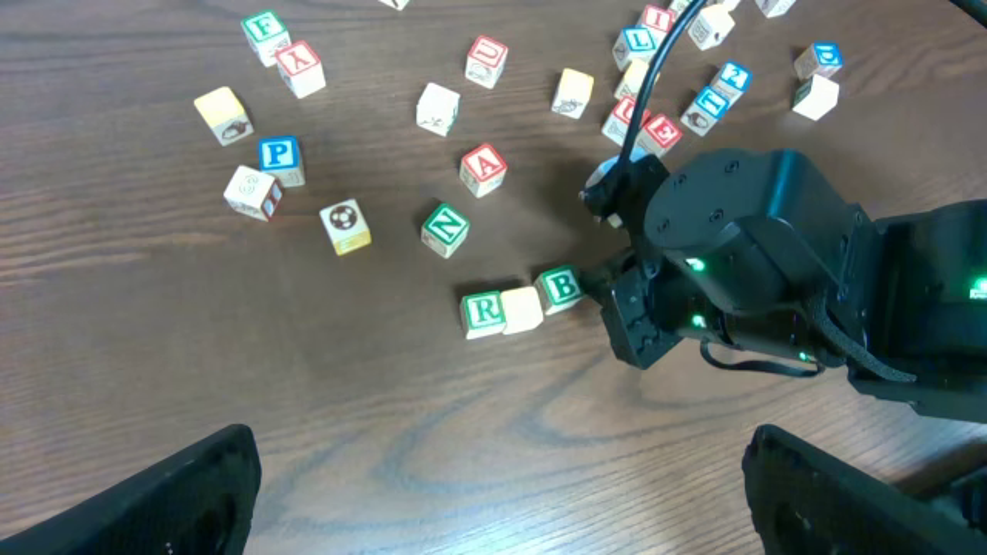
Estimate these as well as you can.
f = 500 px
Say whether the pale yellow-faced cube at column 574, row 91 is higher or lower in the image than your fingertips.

In the image, the pale yellow-faced cube at column 574, row 91 appears higher than the fingertips.

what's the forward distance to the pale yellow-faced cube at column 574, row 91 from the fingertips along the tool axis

Estimated 17.0 in.

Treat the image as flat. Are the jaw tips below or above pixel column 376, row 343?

In the image, the jaw tips are below pixel column 376, row 343.

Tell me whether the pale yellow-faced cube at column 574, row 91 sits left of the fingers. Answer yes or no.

No

